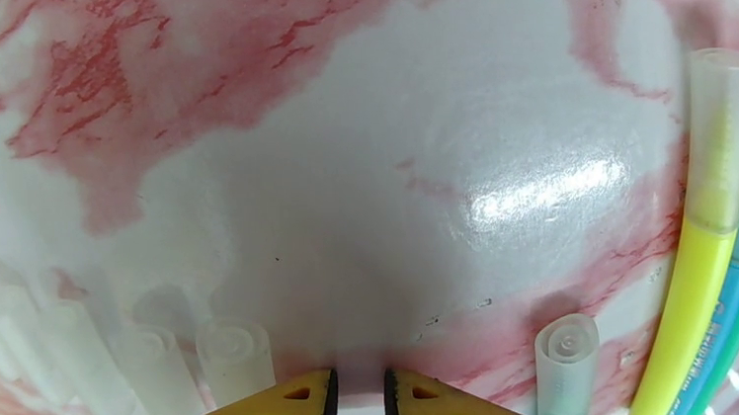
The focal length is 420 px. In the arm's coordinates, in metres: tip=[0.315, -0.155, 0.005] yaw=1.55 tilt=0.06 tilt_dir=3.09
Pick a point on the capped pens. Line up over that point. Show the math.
Capped pens: pixel (701, 249)
Going straight down, the gripper lands at: (371, 382)
Error right in the image ≈ 0.071 m
Error up in the image ≈ 0.040 m
Image right, in the arm's axes = (cos(yaw), sin(yaw)) = (cos(1.55), sin(1.55)) = (0.021, 1.000)
Image up, in the arm's axes = (-sin(yaw), cos(yaw)) = (-1.000, 0.021)
Move = error right · image right + error up · image up = 0.071 · (0.021, 1.000) + 0.040 · (-1.000, 0.021) = (-0.039, 0.072) m
New position = tip + move = (0.315, -0.155) + (-0.039, 0.072) = (0.276, -0.083) m
Distance to move = √((-0.039)² + 0.072²) = 0.082 m
Already lined up (within 0.02 m)? 0.082 ≥ 0.02, so no
